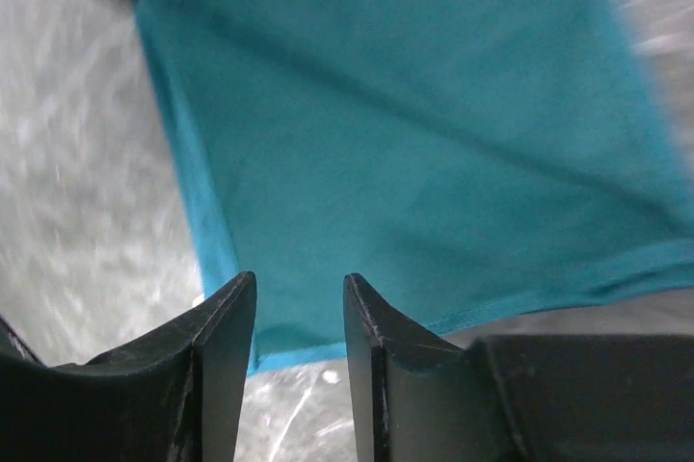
- Before grasping the cloth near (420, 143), does the gripper need to go left? (Y/N)
- N
- Estimate how far from the lens the cloth is. No need to be exact.
- 21 centimetres
